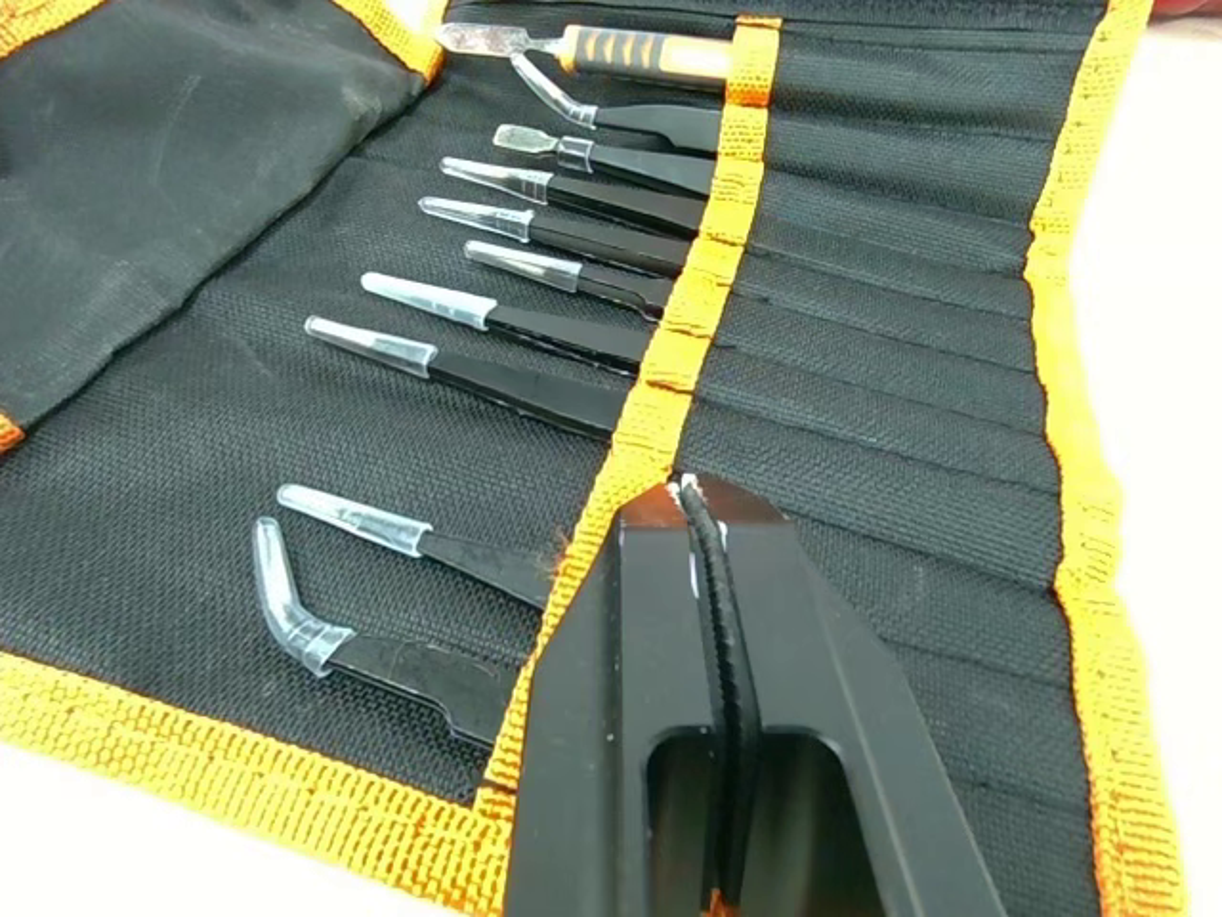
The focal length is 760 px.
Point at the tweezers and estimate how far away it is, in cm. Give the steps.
Position in the image: (642, 209)
Edges: (441, 164), (698, 220)
Apparent span = √((698 - 441)² + (220 - 164)²) = 263 px
Real span ≈ 5.9 cm
Distance from the camera = focal length × real span / apparent span = 760 × 5.9 / 263 = 17.0 cm
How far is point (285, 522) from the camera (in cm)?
11.0
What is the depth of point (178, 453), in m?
0.118
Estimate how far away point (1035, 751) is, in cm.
8.9
